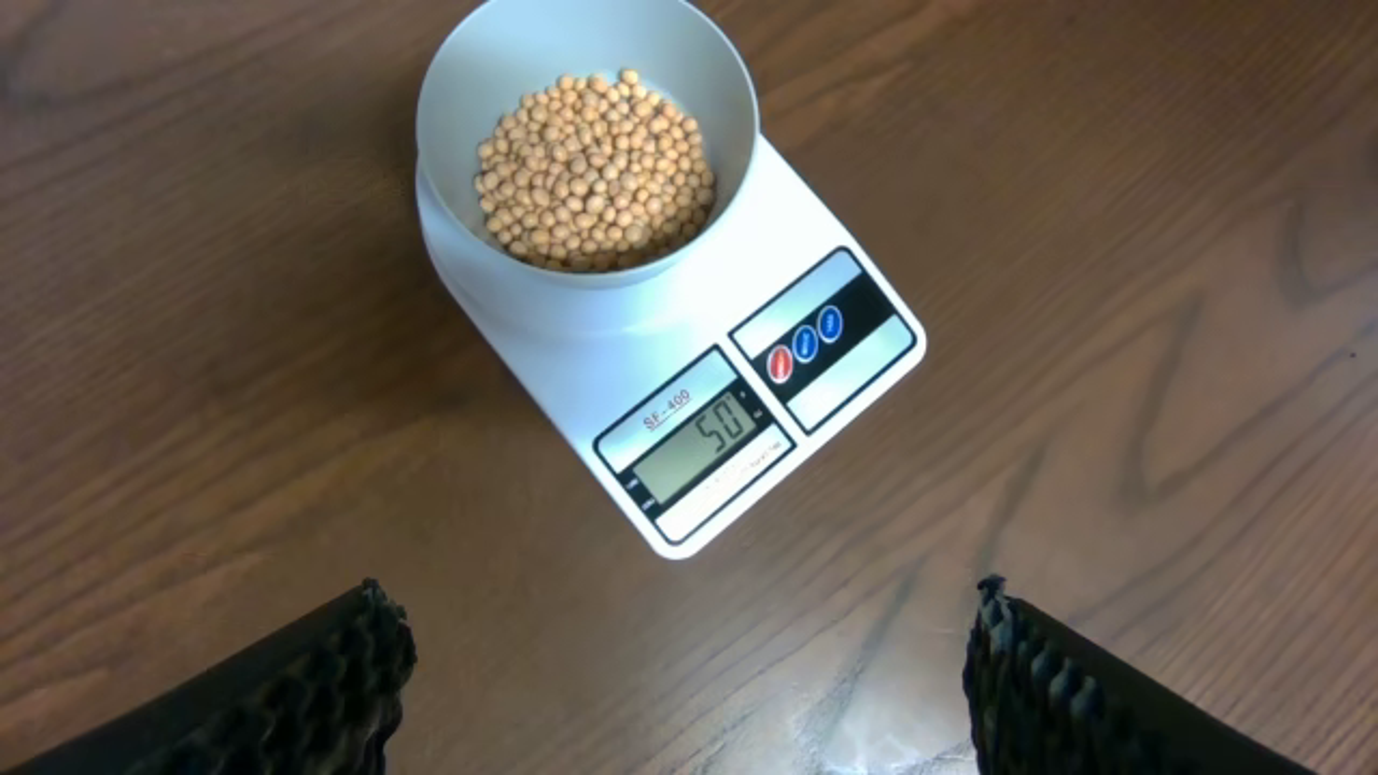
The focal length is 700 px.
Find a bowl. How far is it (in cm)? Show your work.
Location: (524, 41)
Edge pixels: (418, 144), (754, 144)
Apparent span = 754 - 418 = 336 px
Real span ≈ 11.7 cm
Depth = focal length × real span / apparent span = 700 × 11.7 / 336 = 24.4 cm
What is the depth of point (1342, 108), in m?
0.37
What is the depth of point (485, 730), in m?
0.28
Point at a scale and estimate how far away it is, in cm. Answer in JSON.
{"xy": [700, 362], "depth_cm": 29.4}
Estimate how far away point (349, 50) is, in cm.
33.6
